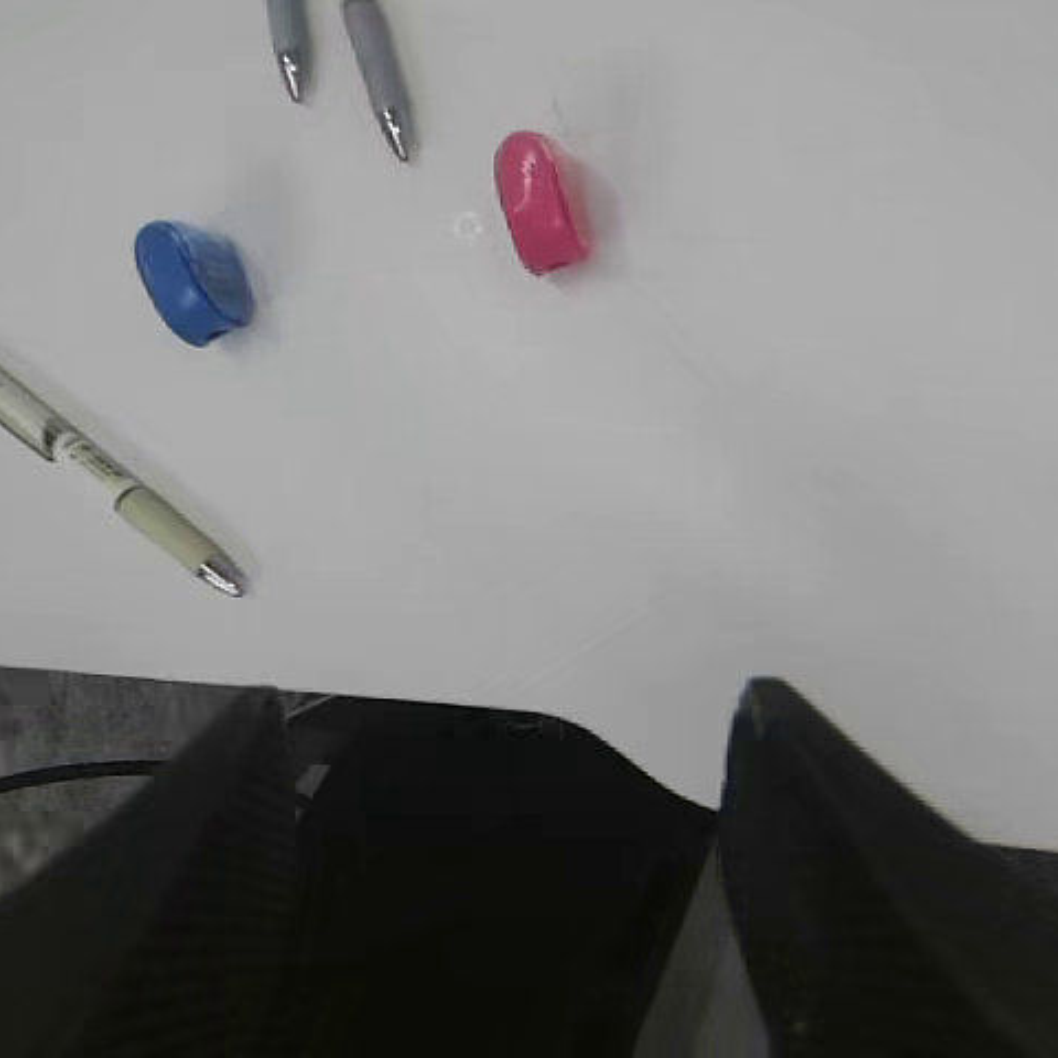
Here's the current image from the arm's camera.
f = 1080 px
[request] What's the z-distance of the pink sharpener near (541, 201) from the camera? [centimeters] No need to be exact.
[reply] Approximately 31 centimeters.
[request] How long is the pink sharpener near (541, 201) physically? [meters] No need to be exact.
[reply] Approximately 0.04 meters.
